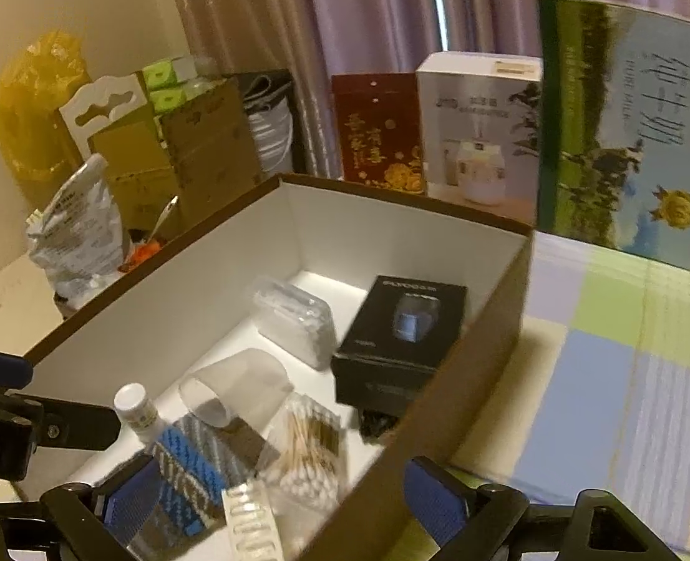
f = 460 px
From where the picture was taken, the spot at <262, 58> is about 160.8 centimetres away.
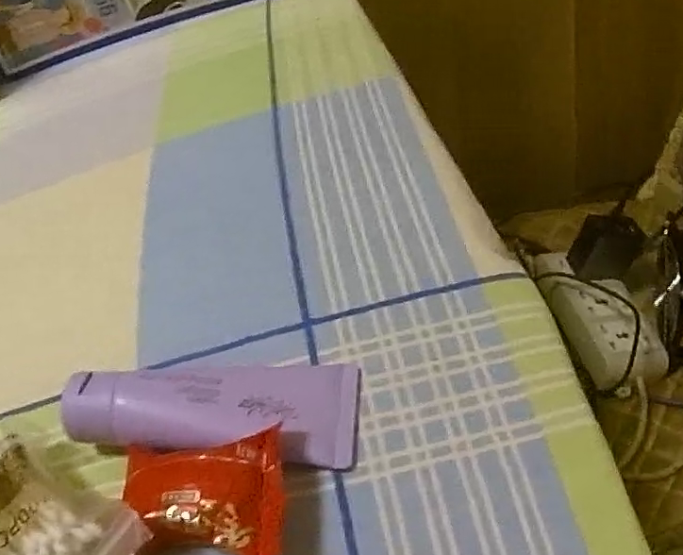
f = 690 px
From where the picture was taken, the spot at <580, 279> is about 63.1 centimetres away.
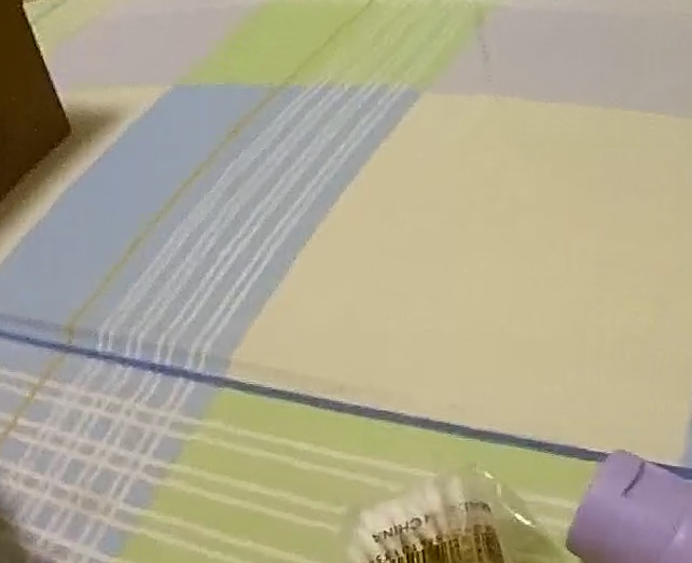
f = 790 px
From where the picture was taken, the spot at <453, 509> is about 17.9 centimetres away.
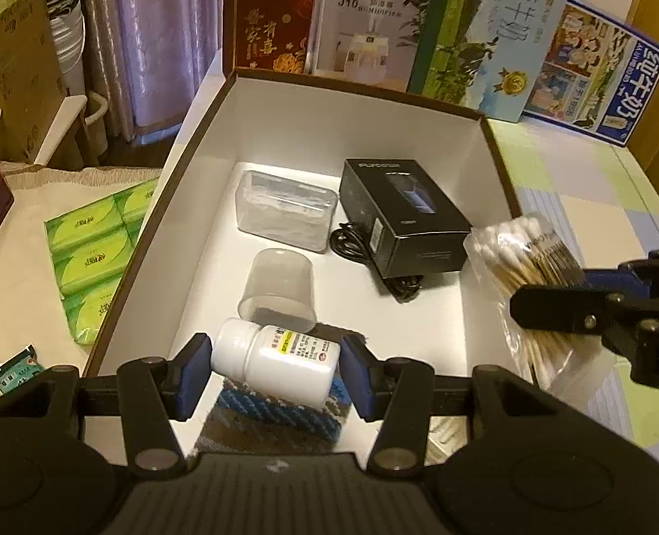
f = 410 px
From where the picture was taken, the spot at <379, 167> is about 37.7 centimetres away.
